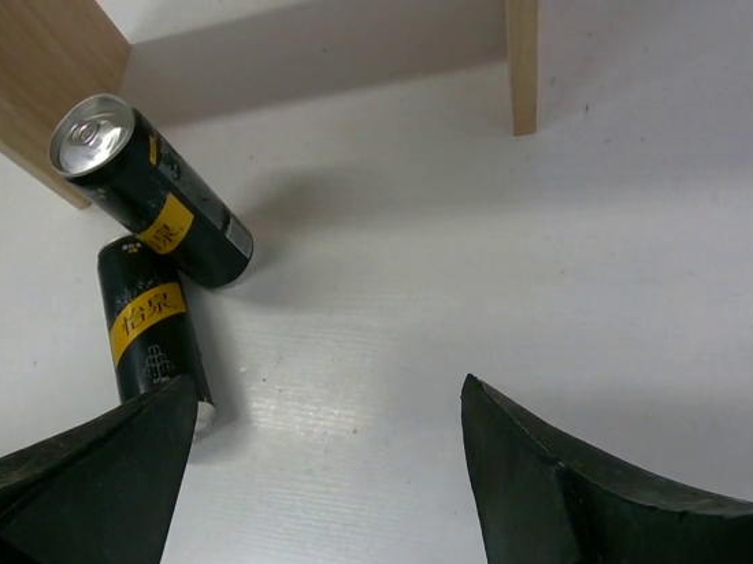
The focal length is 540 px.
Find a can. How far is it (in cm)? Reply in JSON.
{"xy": [107, 149], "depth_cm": 28.3}
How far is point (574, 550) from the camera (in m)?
0.077
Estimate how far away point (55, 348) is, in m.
0.438
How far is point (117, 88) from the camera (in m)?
0.532
